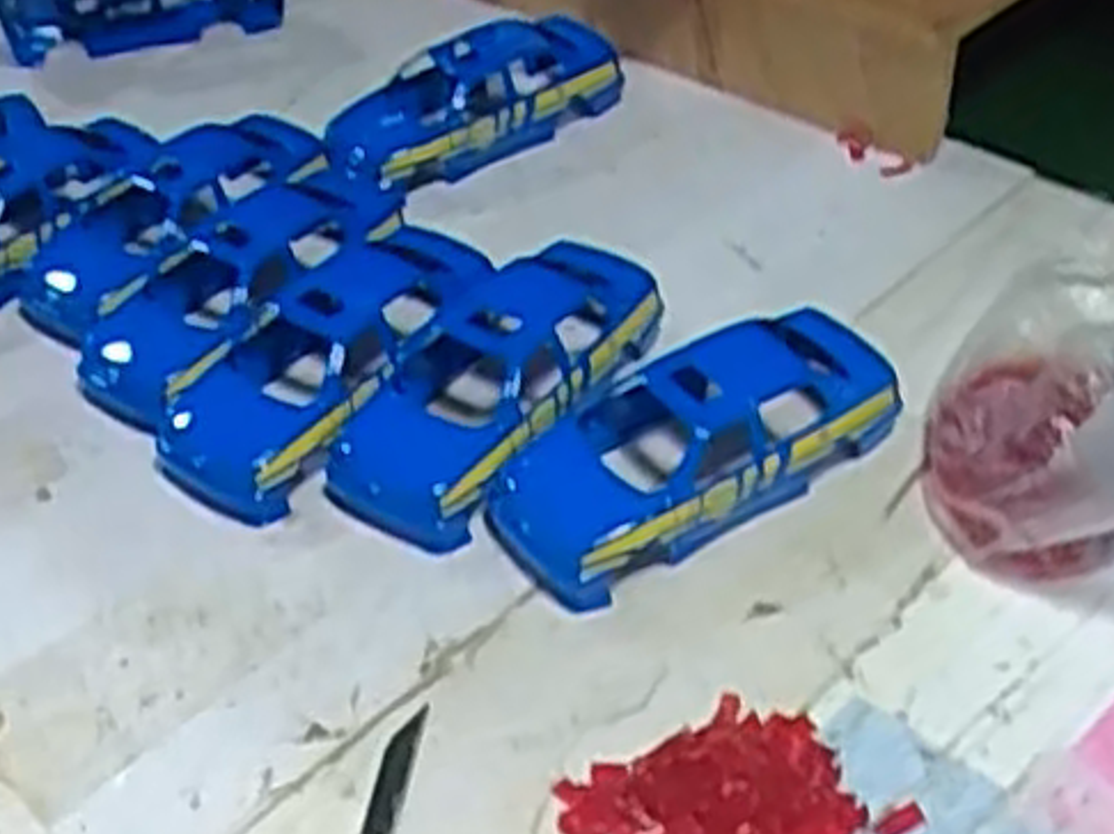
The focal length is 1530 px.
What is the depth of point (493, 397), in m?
0.467
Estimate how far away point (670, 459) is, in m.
0.440
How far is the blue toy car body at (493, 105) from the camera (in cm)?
62.5
